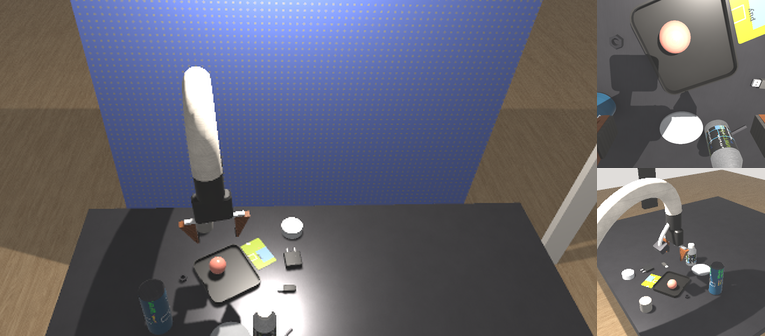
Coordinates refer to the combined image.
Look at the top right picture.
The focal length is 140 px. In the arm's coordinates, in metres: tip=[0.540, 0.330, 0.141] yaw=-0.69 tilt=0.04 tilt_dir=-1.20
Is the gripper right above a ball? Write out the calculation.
Ball: pixel (674, 37)
Where the gripper would land: (679, 51)
Error right in the picture ≈ -0.006 m
Error up in the picture ≈ 0.028 m
Picture right, in the arm's axes = (cos(yaw), sin(yaw)) = (cos(-0.69), sin(-0.69)) = (0.771, -0.637)
Picture up, in the arm's axes = (-sin(yaw), cos(yaw)) = (0.637, 0.771)
Move = error right * picture right + error up * picture up = -0.006 * (0.771, -0.637) + 0.028 * (0.637, 0.771) = (0.013, 0.025) m
Goal = tip + move = (0.540, 0.330) + (0.013, 0.025) = (0.553, 0.355) m
Length of the move = sqrt(0.013^2 + 0.025^2) = 0.028 m
Lined up (within 0.02 m)? 0.028 >= 0.02, so no
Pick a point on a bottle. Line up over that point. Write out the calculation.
Bottle: pixel (722, 145)
Where the gripper would land: (679, 51)
Error right in the picture ≈ 0.067 m
Error up in the picture ≈ -0.143 m
Picture right, in the arm's axes = (cos(yaw), sin(yaw)) = (cos(-0.69), sin(-0.69)) = (0.771, -0.637)
Picture up, in the arm's axes = (-sin(yaw), cos(yaw)) = (0.637, 0.771)
Move = error right * picture right + error up * picture up = 0.067 * (0.771, -0.637) + (-0.143) * (0.637, 0.771) = (-0.039, -0.153) m
Goal = tip + move = (0.540, 0.330) + (-0.039, -0.153) = (0.501, 0.177) m
Length of the move = sqrt((-0.039)^2 + (-0.153)^2) = 0.158 m
Lined up before the move (within 0.02 m)? 0.158 >= 0.02, so no
